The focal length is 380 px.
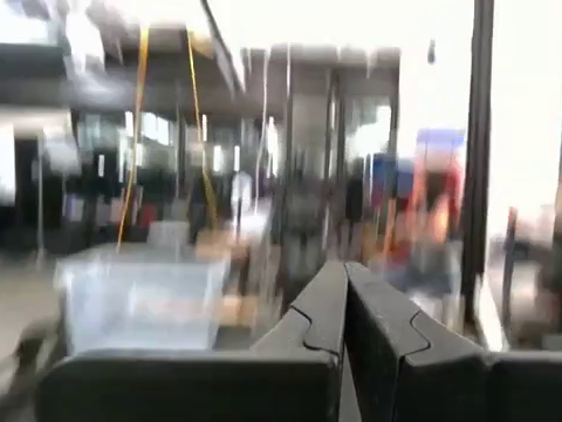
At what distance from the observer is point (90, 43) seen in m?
3.537

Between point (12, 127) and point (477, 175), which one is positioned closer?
point (477, 175)

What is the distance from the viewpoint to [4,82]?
350.9cm

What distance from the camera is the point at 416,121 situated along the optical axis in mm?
3177

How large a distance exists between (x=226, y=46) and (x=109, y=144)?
139.7 centimetres

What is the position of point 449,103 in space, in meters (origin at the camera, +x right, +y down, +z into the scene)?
(1.435, -0.913, 3.131)

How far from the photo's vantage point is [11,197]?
3.544 m

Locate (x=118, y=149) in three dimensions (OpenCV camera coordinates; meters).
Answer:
(-1.483, -0.565, 3.601)

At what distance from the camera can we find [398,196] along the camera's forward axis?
3133 mm

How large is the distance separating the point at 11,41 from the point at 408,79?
3.480 m

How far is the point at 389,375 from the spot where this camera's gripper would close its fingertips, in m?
0.046

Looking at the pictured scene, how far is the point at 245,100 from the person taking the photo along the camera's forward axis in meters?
3.416

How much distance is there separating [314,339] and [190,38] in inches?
146.80

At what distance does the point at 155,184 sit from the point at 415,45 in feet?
8.541

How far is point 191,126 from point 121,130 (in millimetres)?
674

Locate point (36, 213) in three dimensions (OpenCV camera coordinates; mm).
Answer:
(-2203, 28, 3579)

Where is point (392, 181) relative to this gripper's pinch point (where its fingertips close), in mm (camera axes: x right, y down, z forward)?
(936, -273, 3058)

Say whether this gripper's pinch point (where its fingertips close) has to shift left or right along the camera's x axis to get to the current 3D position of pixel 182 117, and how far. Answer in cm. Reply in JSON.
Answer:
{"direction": "left", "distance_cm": 89.9}

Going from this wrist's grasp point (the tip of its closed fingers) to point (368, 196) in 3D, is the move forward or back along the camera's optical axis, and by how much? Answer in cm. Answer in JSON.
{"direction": "forward", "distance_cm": 310.6}

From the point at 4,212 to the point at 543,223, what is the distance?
4531mm

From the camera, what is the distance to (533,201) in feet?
8.866

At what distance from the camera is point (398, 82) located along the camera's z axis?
10.638 ft

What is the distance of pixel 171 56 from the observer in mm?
3467
